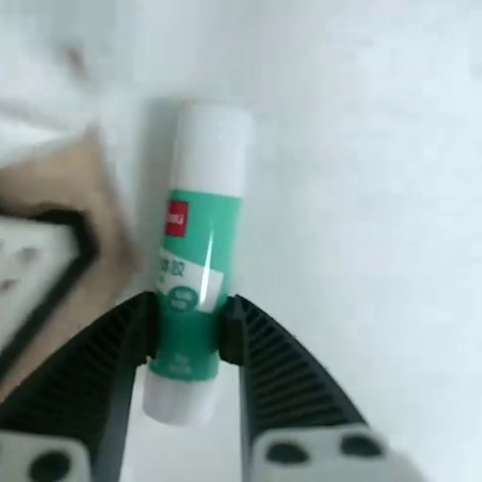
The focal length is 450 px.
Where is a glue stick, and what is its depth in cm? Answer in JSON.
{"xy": [215, 133], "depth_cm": 13.0}
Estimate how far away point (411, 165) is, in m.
0.142
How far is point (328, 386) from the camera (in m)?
0.097
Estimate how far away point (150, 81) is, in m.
0.143
